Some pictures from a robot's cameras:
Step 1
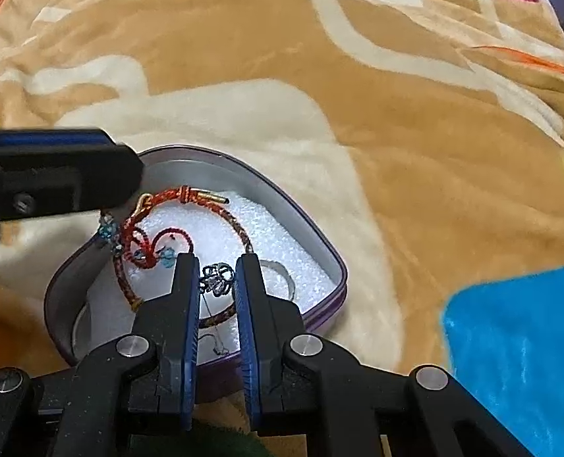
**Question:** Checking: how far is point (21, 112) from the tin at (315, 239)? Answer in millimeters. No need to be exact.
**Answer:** I get 192 millimetres.

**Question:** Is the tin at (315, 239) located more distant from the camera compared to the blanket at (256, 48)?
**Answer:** no

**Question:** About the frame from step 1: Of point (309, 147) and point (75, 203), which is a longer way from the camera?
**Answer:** I think point (309, 147).

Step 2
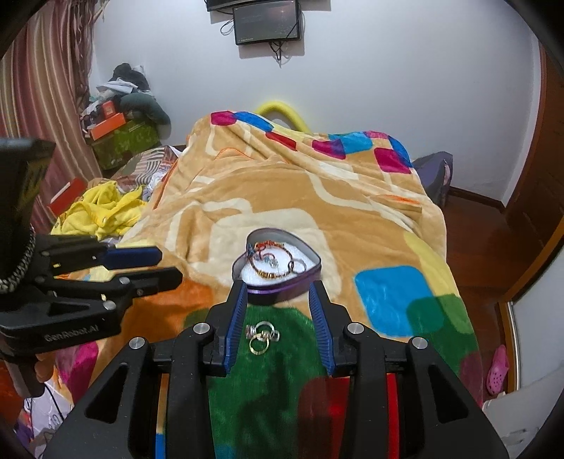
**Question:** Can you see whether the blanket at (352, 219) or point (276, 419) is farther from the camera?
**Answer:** The blanket at (352, 219) is more distant.

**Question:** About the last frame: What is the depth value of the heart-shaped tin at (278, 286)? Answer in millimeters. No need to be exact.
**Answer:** Maybe 220 millimetres.

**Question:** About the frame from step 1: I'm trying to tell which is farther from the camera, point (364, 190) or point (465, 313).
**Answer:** Point (364, 190) is further.

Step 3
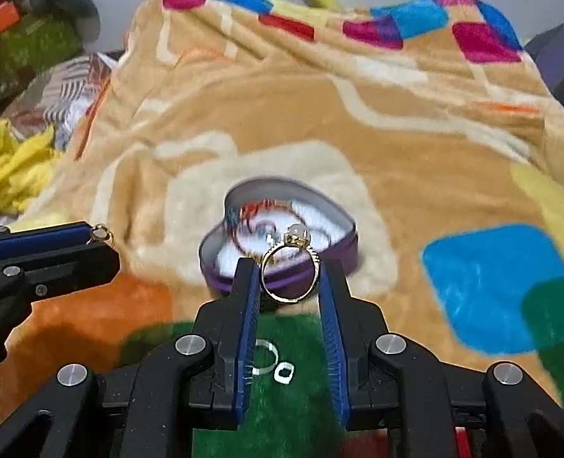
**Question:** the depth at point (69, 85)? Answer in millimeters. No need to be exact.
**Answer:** Maybe 957 millimetres.

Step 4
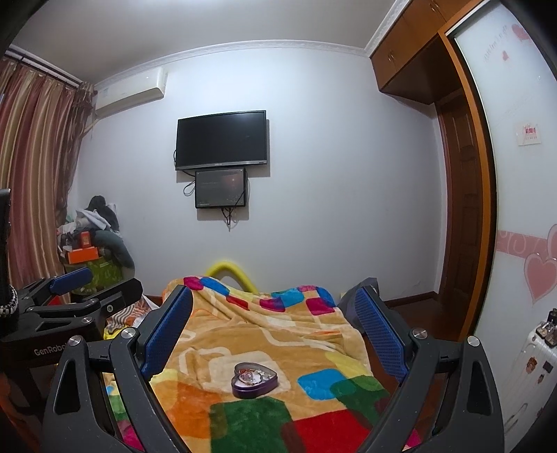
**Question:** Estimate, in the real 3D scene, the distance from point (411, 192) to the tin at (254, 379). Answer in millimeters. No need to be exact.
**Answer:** Around 1907 millimetres, point to point.

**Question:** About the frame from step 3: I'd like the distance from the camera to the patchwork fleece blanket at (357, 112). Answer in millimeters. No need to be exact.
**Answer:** The camera is 351 millimetres from the patchwork fleece blanket at (357, 112).

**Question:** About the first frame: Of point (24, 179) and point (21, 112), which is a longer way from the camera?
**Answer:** I'd go with point (21, 112).

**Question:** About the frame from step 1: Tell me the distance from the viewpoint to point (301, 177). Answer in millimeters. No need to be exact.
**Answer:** It's roughly 188 millimetres from the lens.

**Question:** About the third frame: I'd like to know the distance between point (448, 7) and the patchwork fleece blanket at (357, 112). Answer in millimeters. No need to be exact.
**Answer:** The distance is about 440 millimetres.

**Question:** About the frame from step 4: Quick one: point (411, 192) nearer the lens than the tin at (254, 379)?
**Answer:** no

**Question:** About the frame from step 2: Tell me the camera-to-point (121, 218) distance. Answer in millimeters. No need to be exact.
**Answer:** 503 millimetres, roughly.

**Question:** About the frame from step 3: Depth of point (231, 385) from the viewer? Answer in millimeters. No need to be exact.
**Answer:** Approximately 74 millimetres.

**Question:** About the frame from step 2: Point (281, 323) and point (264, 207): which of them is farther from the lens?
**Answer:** My answer is point (264, 207).

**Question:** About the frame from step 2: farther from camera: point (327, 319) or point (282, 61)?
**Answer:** Point (282, 61) is further away.

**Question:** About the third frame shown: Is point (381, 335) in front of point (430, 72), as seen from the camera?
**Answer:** yes

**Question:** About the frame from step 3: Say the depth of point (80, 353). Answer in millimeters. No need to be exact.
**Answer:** I'd say 204 millimetres.

